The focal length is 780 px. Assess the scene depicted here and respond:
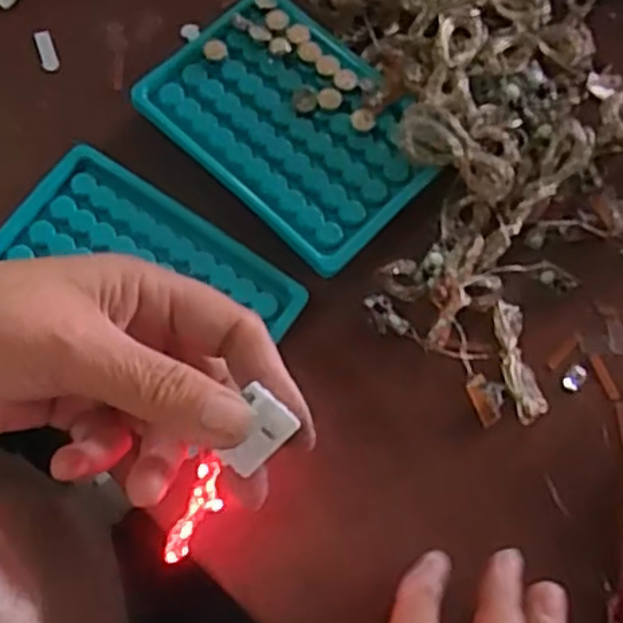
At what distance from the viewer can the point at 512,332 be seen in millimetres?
374

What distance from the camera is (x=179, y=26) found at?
0.411 m

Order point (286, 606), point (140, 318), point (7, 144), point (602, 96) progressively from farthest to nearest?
point (602, 96)
point (7, 144)
point (286, 606)
point (140, 318)

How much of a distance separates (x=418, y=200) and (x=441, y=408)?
98 mm

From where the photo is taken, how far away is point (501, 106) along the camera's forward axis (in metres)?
0.400

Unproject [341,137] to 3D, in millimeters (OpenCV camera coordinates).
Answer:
(13, -83, 387)

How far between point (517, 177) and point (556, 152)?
24 mm

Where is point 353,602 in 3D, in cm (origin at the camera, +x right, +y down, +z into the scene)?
(1.7, 12.0, 32.0)

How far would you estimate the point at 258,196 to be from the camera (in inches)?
14.53

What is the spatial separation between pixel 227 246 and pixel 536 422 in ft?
0.520

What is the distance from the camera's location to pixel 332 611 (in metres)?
0.318

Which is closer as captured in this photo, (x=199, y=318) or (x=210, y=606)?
(x=199, y=318)

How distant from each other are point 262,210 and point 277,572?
16.4 centimetres

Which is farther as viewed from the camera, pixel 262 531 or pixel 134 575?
pixel 134 575

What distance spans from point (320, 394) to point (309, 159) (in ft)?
0.371

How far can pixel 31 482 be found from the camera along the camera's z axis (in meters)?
0.419

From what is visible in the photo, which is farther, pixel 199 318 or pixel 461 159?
pixel 461 159

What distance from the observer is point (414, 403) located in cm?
35.5

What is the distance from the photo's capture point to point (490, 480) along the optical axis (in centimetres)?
35.0

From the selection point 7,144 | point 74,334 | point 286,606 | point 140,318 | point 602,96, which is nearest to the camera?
point 74,334

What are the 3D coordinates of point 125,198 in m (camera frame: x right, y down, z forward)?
(-0.089, -0.054, 0.364)

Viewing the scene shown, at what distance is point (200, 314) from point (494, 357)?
0.154m

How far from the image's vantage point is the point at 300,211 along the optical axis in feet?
1.203
